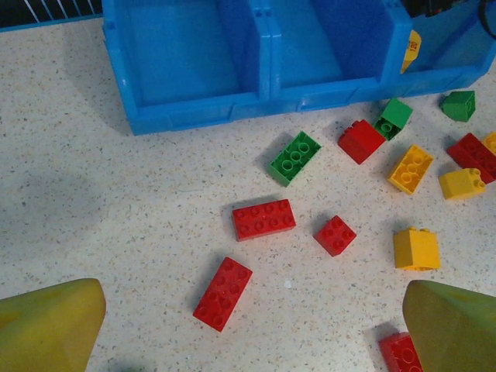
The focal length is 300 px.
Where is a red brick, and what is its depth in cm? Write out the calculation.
Location: (263, 219)
Edges: (234, 226), (292, 213)
Size in pixels = sqrt((292 - 234)**2 + (226 - 213)**2) = 59 px
Real size ~ 6.5 cm
Depth = focal length * real size / size in pixels = 300 * 6.5 / 59 = 33.1 cm
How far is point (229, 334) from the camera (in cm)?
29.5
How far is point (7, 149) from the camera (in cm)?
33.4
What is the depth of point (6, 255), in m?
0.29
